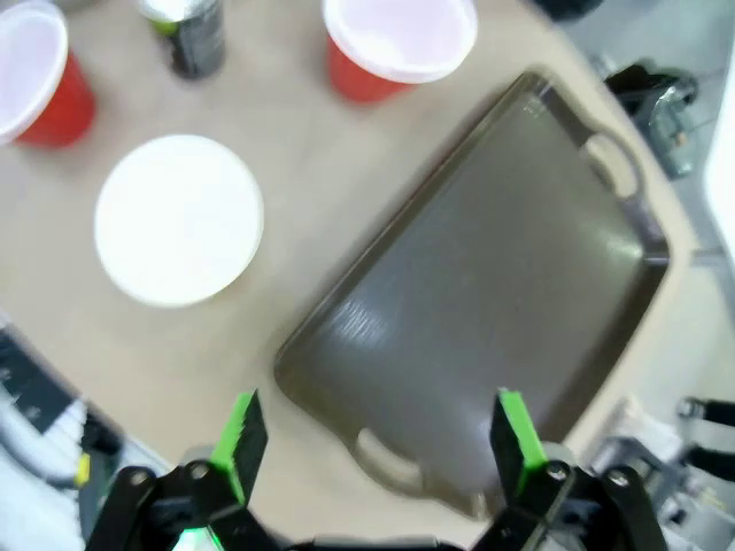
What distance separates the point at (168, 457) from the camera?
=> 12.2 inches
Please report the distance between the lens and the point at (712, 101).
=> 61.4 inches
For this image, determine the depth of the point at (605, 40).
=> 58.3 inches
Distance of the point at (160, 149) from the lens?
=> 9.8 inches
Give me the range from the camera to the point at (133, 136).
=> 11.1 inches
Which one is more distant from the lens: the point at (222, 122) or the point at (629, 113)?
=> the point at (629, 113)
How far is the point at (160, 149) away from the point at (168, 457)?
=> 9.9 inches
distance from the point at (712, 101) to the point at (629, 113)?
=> 39.0 inches
